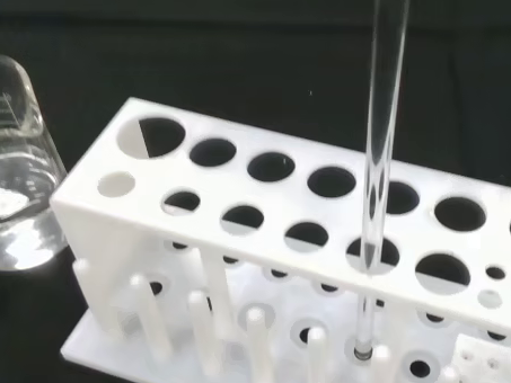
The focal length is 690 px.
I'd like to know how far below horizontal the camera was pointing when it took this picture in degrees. 48 degrees
